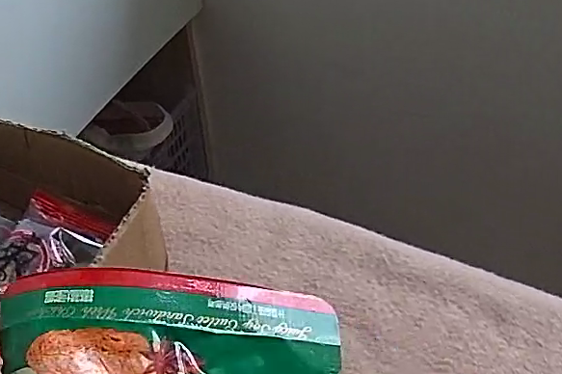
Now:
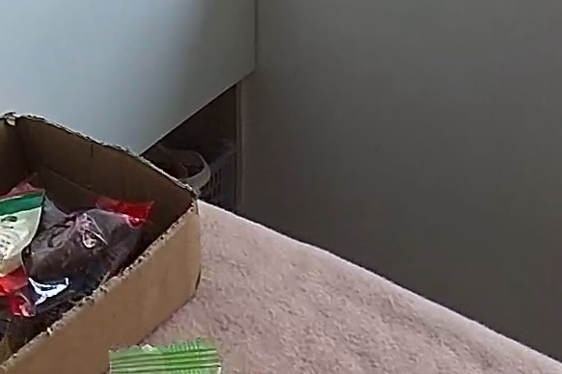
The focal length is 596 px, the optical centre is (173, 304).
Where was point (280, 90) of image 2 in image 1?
[232, 25]
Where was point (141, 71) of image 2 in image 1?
[80, 30]
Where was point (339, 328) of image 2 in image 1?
[332, 299]
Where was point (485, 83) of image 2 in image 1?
out of view
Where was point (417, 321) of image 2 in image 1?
[418, 279]
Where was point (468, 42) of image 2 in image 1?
out of view
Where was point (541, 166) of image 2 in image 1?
[520, 72]
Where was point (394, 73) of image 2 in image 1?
out of view
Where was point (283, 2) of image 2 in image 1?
out of view
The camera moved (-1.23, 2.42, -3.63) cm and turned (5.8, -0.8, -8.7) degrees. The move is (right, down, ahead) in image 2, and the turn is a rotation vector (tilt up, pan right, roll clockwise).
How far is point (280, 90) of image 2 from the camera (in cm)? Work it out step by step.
Match in image 1: (232, 25)
Lens distortion: too large to triangulate
Estimated depth ~ 78.4 cm
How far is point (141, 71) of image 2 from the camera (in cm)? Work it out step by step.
Match in image 1: (80, 30)
Lens distortion: too large to triangulate
Estimated depth ~ 59.8 cm
